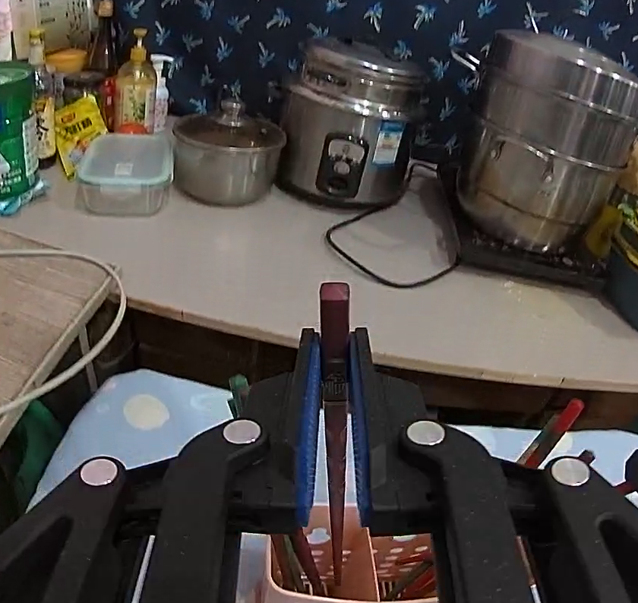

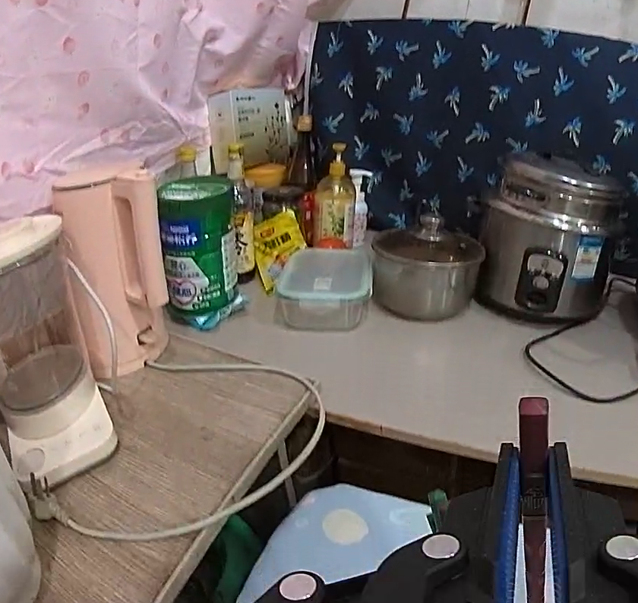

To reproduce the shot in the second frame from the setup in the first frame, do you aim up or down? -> up
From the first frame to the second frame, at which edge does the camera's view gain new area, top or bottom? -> top
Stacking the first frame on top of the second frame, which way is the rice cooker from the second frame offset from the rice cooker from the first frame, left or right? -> right
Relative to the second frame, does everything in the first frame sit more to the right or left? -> left
